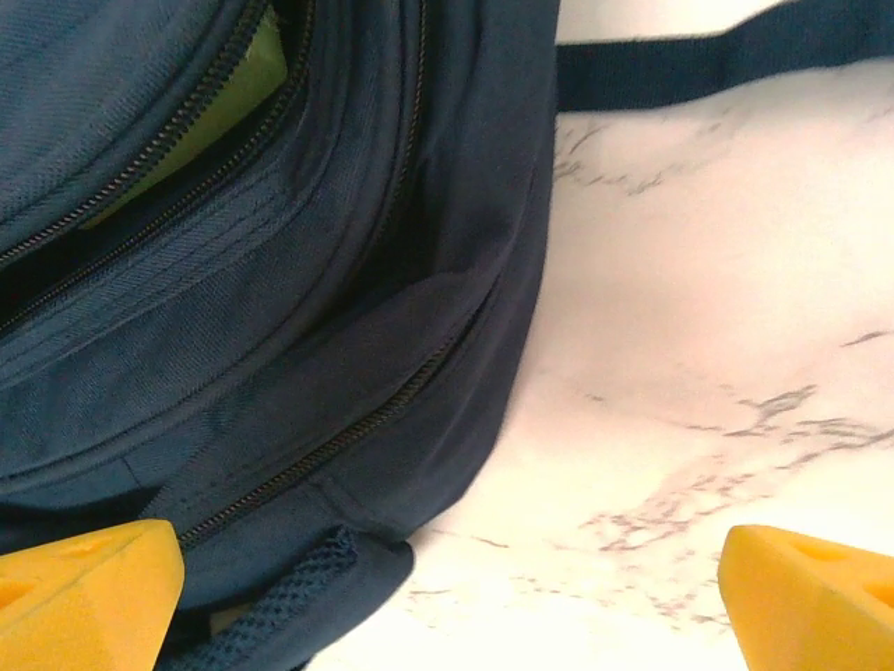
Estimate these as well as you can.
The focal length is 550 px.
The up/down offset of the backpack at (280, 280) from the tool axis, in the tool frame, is 2.5 cm up.
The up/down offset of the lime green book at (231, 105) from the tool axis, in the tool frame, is 6.6 cm up.
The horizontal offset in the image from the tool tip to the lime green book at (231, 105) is 5.2 cm left.
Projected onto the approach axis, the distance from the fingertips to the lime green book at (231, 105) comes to 6.7 cm.
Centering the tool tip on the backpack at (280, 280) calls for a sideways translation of 4.4 cm left.
